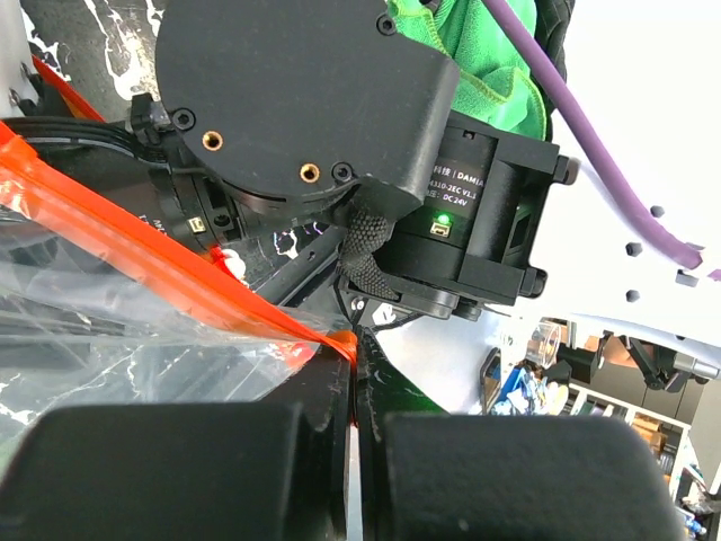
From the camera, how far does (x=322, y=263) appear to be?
0.439 metres

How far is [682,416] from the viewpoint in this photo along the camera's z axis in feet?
11.579

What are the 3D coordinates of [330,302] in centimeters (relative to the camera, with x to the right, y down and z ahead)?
(-3.2, 2.9, 45.2)

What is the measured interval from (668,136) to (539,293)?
0.498 metres

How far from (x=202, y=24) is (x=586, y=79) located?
23.20 inches

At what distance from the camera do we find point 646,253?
167 mm

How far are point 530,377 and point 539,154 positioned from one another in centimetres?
345.4

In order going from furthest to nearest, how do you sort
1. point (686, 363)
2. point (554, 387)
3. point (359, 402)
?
1. point (554, 387)
2. point (686, 363)
3. point (359, 402)

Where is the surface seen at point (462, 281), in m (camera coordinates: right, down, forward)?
(0.038, 0.002, 0.168)

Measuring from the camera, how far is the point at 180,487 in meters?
0.031

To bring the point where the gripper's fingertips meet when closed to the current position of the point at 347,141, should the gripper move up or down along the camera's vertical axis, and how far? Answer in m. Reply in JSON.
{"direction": "up", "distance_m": 0.051}

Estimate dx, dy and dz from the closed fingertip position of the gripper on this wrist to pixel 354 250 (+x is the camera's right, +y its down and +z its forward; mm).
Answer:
(-1, -28, 13)

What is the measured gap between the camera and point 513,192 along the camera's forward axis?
170mm

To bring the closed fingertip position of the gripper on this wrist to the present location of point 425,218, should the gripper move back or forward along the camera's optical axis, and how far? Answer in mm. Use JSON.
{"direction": "forward", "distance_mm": 23}

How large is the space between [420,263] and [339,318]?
0.303 m

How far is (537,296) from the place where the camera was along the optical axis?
0.553 feet

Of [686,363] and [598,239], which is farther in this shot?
[686,363]

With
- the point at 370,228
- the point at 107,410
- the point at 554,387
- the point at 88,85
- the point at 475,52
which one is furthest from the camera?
the point at 554,387

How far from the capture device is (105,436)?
0.033 metres

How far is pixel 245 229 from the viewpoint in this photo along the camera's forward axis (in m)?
0.174

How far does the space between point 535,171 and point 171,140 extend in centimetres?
13.5

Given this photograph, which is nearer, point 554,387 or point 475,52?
point 475,52

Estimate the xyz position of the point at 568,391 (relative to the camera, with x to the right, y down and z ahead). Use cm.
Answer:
(175.5, 99.6, 371.4)

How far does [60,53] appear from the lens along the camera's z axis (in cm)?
23.5

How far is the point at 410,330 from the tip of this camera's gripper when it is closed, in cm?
45.5

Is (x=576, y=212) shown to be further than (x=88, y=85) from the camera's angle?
No

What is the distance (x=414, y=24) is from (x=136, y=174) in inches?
8.61
